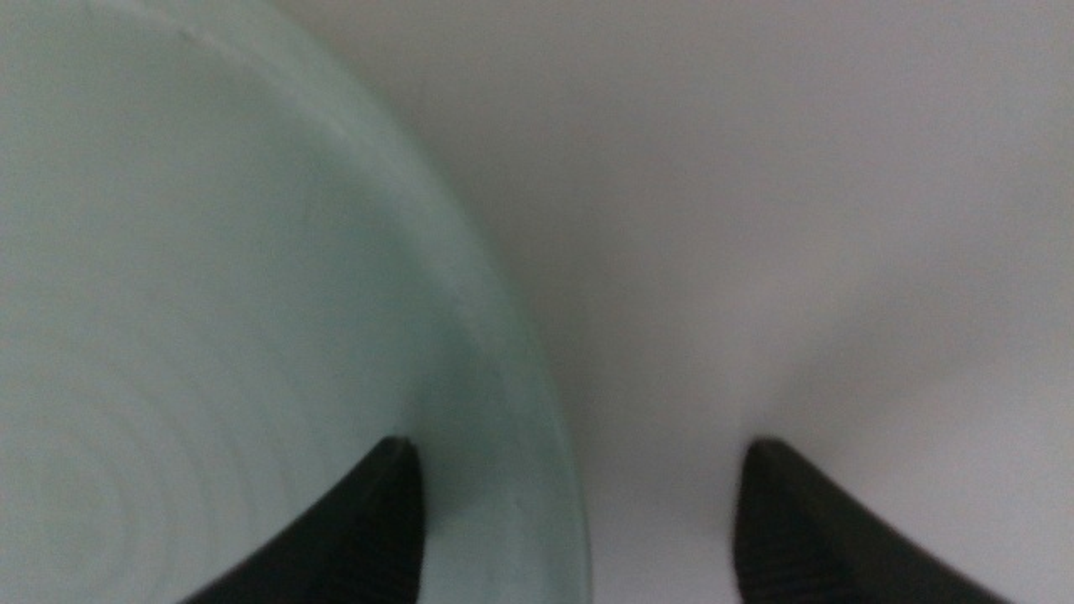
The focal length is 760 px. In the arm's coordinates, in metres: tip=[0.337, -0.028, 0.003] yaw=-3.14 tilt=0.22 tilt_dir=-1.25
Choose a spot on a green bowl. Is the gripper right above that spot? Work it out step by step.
Green bowl: at (220, 336)
Where the gripper would land: (573, 506)
Gap right in the picture: about -0.054 m
Gap up in the picture: about 0.028 m
Picture right, in the arm's axes = (cos(yaw), sin(yaw)) = (cos(-3.14), sin(-3.14)) = (-1.000, -0.002)
Picture up, in the arm's axes = (-sin(yaw), cos(yaw)) = (0.002, -1.000)
Move = gap right * picture right + gap up * picture up = -0.054 * (-1.000, -0.002) + 0.028 * (0.002, -1.000) = (0.054, -0.028) m
New position = tip + move = (0.337, -0.028) + (0.054, -0.028) = (0.391, -0.056) m
Distance to move = sqrt(0.054^2 + (-0.028)^2) = 0.061 m
Lined up (within 0.02 m)? 0.061 >= 0.02, so no
